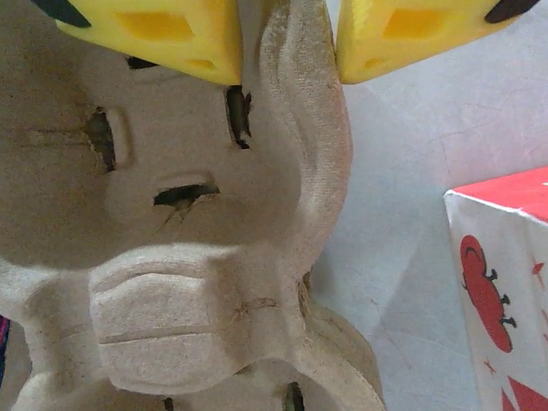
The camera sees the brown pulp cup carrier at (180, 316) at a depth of 3.6 inches.
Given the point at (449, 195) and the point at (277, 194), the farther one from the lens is the point at (449, 195).
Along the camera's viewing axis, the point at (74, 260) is 3.9 inches out.
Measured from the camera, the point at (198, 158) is 5.1 inches away.
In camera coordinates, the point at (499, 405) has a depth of 5.3 inches.
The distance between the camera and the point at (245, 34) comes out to 3.9 inches.
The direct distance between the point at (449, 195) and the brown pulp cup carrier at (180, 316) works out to 4.2 inches.
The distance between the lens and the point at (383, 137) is 5.9 inches.
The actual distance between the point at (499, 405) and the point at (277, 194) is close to 4.5 inches.
